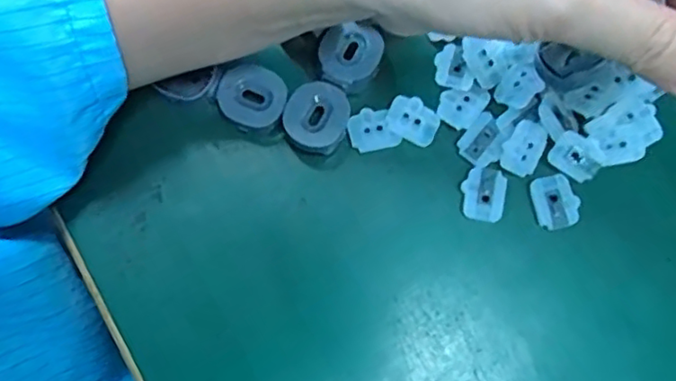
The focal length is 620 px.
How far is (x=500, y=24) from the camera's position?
172 mm

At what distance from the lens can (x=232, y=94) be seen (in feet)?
0.826

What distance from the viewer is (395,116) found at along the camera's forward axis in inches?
10.14

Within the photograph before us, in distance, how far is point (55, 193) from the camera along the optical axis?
0.239 metres

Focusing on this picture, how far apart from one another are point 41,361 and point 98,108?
0.326ft

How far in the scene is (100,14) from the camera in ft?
0.636

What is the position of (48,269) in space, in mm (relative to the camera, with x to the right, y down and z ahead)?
(-111, 30, 237)

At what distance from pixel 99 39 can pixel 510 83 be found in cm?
16.3

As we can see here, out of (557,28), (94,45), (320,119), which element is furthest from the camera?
(320,119)

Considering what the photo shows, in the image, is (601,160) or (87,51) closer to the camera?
(87,51)

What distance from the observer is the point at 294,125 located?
0.246m

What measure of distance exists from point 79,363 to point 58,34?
135mm

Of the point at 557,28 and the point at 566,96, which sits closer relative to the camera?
the point at 557,28

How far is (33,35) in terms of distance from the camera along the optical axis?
0.192 meters

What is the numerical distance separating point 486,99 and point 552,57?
0.102ft

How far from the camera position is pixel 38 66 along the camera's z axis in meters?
0.197

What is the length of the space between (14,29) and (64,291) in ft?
0.341

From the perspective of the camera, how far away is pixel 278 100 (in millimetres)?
248

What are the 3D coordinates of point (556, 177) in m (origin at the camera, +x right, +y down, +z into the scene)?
(0.091, -0.005, 0.257)

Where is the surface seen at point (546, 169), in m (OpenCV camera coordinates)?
(0.086, -0.009, 0.257)

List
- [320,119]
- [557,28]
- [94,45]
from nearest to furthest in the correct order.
[557,28] < [94,45] < [320,119]

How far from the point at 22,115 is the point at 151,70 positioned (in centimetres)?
4.6

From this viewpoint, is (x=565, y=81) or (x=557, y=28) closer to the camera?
(x=557, y=28)
